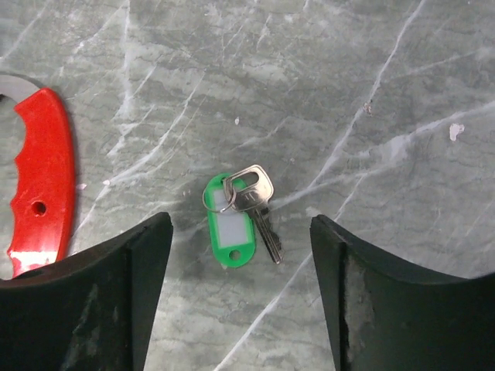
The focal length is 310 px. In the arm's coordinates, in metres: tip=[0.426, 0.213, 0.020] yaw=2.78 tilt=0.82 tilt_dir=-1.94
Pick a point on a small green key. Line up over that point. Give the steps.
Small green key: at (230, 226)
Spot straight below the gripper: (247, 214)
Gap right in the picture ~ -0.008 m
Gap up in the picture ~ -0.006 m
Picture right, in the arm's axes = (cos(yaw), sin(yaw)) = (cos(2.78), sin(2.78)) = (-0.935, 0.354)
Picture up, in the arm's axes = (-sin(yaw), cos(yaw)) = (-0.354, -0.935)
Move = gap right * picture right + gap up * picture up = -0.008 * (-0.935, 0.354) + (-0.006) * (-0.354, -0.935) = (0.010, 0.003) m
Target = tip + move = (0.426, 0.213) + (0.010, 0.003) = (0.436, 0.216) m
Length of the move = sqrt(0.010**2 + 0.003**2) = 0.010 m
Lined up before the move (within 0.02 m)? 0.010 < 0.02, so yes
